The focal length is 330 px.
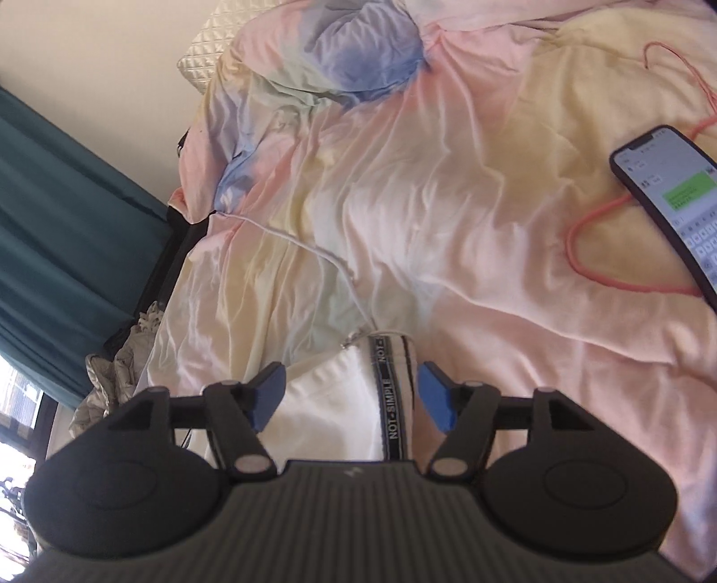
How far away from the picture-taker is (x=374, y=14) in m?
0.405

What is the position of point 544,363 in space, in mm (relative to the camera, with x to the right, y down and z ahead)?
(104, 40, 156)

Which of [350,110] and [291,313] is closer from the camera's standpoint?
[291,313]

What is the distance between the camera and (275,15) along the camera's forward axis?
460 millimetres

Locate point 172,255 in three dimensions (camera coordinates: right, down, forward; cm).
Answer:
(-97.4, -18.4, 163.3)

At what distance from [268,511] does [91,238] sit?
74.74 inches

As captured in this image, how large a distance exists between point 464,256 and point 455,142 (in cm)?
14.5

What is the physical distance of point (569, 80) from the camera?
217 mm

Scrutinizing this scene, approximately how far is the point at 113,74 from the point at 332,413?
1634 millimetres

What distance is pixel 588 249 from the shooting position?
162 millimetres

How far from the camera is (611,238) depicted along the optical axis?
0.515 ft

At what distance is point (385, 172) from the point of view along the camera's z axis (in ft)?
1.048

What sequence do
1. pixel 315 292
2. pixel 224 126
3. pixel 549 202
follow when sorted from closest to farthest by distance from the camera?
pixel 549 202 → pixel 315 292 → pixel 224 126

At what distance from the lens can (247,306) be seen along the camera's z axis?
443 mm

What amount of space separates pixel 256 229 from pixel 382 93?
33.9 cm

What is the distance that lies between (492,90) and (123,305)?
69.37 inches

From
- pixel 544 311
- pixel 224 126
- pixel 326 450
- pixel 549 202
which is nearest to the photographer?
pixel 544 311

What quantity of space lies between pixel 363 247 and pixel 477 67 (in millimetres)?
279

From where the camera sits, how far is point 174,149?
135.6 cm

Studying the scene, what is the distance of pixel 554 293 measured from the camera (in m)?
0.158

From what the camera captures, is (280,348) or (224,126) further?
(224,126)

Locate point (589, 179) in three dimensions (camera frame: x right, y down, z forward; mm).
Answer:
(168, -77, 183)
